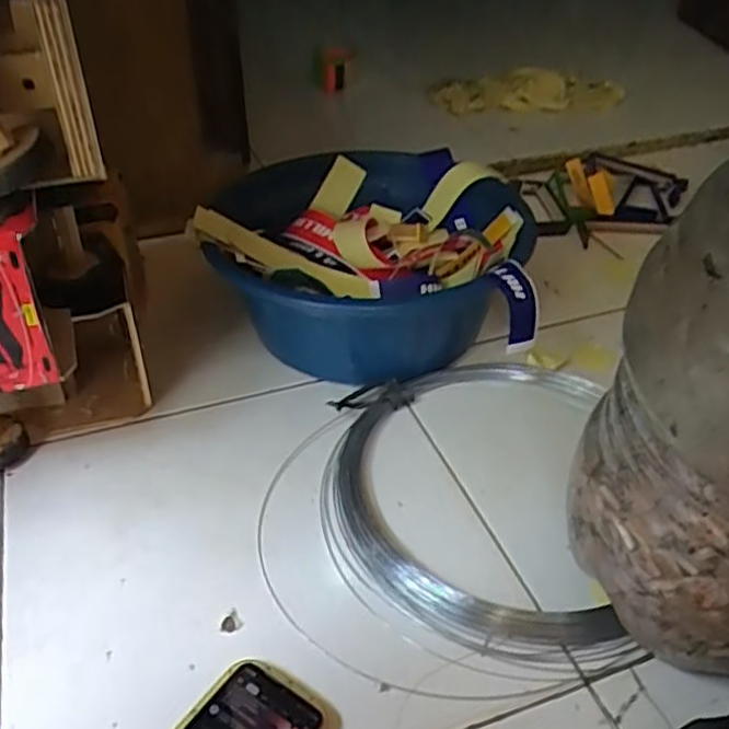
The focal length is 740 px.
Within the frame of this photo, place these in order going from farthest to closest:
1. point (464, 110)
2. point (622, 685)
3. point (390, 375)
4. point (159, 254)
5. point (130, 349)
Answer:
point (464, 110) → point (159, 254) → point (390, 375) → point (130, 349) → point (622, 685)

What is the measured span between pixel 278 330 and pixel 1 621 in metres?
0.349

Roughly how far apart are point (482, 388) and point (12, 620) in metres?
0.482

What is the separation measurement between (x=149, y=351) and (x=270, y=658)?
40.0 centimetres

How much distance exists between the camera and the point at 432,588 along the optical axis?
1.928ft

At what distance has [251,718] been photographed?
0.503m

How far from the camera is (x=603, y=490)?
1.713ft

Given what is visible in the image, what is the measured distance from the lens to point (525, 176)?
48.05 inches

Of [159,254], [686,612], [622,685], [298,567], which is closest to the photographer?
[686,612]

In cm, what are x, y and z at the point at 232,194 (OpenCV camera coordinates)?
(-15.9, -20.6, 89.1)

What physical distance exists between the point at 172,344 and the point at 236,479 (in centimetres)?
22.0

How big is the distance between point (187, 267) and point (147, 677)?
1.892 ft

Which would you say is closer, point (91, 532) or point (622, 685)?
point (622, 685)

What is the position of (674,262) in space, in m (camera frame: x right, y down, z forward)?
(0.184, -0.061, 0.437)

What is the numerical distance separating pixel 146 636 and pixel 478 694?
9.88 inches

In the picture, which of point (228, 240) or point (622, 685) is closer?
point (622, 685)

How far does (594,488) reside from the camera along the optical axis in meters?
0.532

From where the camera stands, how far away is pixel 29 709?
0.512 meters

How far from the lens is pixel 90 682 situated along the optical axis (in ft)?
1.740

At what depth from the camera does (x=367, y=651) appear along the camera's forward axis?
0.556 metres

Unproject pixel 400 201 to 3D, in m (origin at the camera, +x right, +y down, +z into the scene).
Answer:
(0.046, -0.211, 0.960)

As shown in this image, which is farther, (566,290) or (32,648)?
(566,290)

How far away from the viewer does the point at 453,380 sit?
0.804 m
